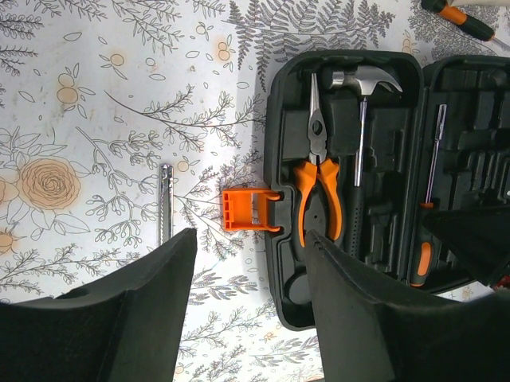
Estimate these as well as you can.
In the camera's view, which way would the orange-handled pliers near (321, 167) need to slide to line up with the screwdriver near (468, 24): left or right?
right
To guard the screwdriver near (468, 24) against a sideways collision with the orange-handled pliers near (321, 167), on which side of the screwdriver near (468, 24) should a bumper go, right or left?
left
